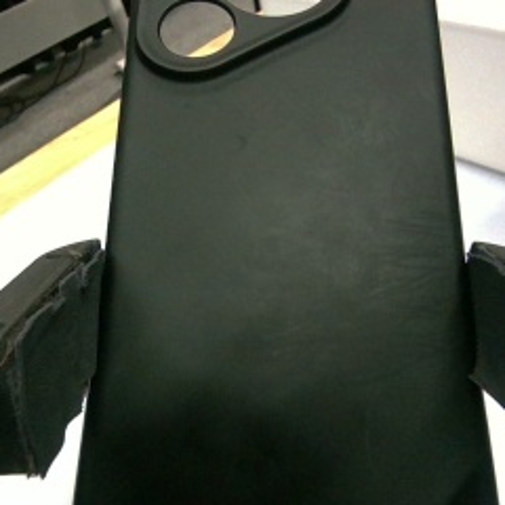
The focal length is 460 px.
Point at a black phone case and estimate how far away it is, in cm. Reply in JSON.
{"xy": [285, 394], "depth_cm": 8.0}
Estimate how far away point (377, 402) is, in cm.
7.9
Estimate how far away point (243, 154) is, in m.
0.09
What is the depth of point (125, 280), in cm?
8.8
